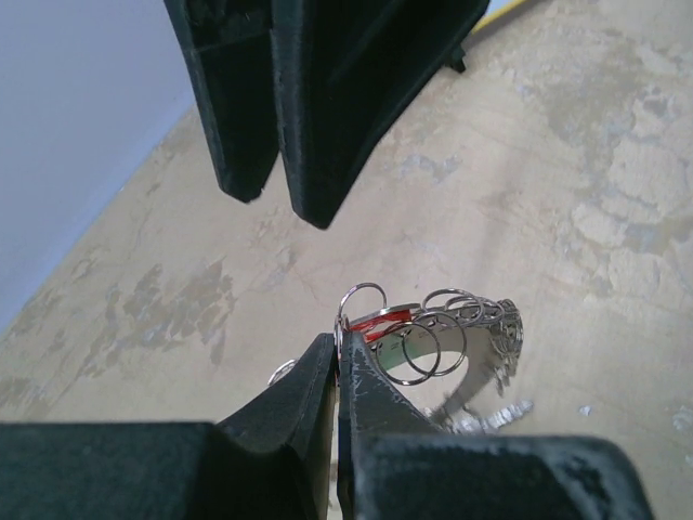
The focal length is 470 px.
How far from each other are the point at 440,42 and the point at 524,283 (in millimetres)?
220

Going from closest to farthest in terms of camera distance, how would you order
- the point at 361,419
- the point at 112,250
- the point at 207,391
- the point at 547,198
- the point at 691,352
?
the point at 361,419
the point at 691,352
the point at 547,198
the point at 207,391
the point at 112,250

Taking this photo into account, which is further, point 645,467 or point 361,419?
point 645,467

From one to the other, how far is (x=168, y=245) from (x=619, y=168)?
0.435 meters

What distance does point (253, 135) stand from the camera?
5.64 inches

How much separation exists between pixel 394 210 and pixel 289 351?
14.6cm

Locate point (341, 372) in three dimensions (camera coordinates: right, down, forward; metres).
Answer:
(-0.001, 0.027, 0.110)

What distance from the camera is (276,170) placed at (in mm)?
506

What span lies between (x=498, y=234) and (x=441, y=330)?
196 millimetres

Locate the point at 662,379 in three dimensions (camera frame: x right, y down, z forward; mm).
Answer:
(170, 64, 240)

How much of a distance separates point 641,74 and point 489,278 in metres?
0.226

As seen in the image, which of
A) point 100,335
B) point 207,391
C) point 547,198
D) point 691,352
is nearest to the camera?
point 691,352

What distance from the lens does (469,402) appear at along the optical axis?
277mm

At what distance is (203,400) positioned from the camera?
36.4 cm

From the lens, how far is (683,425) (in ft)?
0.738

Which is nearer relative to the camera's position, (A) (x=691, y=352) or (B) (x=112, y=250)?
(A) (x=691, y=352)

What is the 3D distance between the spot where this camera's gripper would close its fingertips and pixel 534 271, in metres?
0.208

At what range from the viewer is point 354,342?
0.129 metres

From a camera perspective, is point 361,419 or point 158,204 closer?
point 361,419

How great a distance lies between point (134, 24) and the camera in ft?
2.167

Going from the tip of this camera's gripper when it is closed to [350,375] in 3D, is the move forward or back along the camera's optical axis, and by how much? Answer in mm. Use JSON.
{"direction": "back", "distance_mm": 44}

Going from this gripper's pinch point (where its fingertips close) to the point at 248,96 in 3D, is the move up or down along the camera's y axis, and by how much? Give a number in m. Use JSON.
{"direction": "up", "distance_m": 0.074}

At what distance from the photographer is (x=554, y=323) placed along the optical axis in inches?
11.14

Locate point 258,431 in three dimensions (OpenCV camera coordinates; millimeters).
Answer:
(-14, 27, 73)

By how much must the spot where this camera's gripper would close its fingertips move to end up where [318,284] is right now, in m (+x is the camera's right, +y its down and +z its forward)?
(-0.021, -0.006, 0.237)

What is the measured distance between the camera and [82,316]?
0.499 meters

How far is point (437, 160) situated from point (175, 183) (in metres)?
0.340
